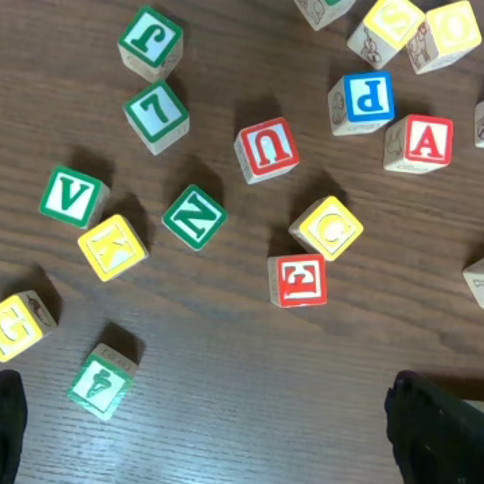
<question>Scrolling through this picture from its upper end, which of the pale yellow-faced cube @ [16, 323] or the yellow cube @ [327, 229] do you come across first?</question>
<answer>The yellow cube.</answer>
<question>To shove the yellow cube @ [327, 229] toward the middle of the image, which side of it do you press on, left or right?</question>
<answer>Right.</answer>
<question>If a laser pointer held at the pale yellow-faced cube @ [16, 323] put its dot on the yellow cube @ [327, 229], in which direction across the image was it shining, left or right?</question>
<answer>Right.</answer>
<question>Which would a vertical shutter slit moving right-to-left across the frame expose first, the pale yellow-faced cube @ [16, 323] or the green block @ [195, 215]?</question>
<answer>The green block.</answer>
